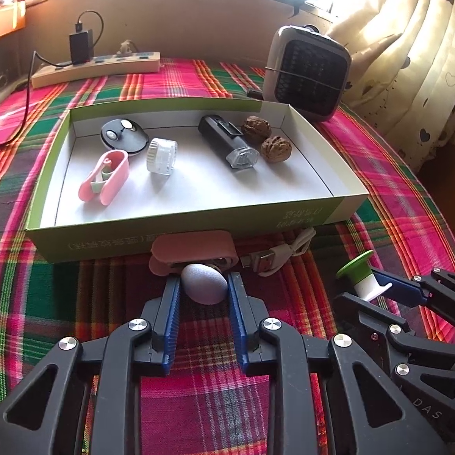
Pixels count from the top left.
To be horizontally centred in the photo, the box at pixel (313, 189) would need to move left.
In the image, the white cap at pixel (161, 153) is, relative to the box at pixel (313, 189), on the left.
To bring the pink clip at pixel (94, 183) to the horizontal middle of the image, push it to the right.
